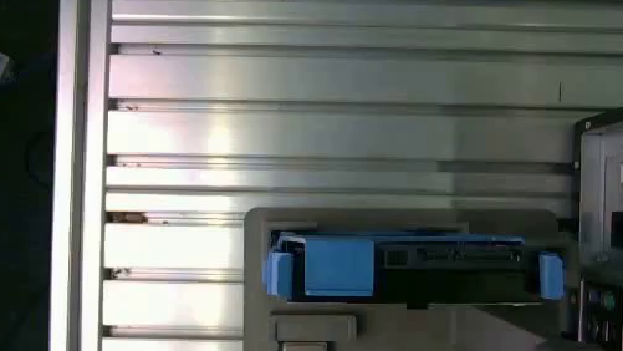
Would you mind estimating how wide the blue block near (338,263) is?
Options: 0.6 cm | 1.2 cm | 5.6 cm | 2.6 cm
2.6 cm
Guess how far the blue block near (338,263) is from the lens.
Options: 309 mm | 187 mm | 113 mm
187 mm
